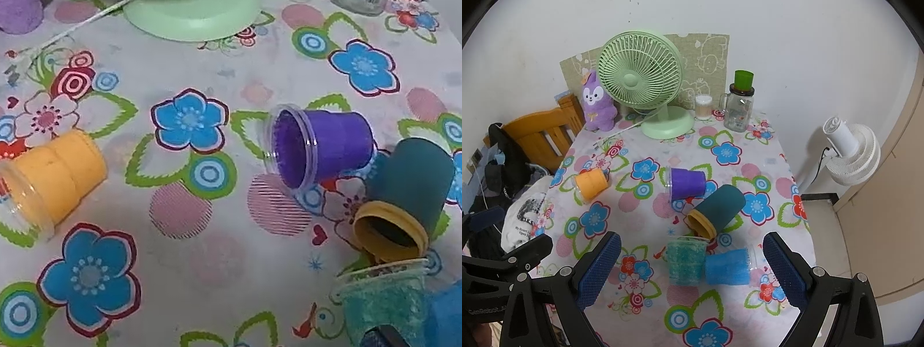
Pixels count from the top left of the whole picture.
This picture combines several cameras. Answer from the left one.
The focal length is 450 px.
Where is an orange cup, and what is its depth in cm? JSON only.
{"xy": [52, 178], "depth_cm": 34.4}
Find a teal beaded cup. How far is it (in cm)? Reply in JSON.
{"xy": [381, 297], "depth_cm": 27.8}
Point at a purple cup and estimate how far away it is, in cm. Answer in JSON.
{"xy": [322, 145], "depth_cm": 34.4}
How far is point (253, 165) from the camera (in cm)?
41.2
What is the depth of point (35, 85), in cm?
48.1
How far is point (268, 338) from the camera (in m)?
0.33
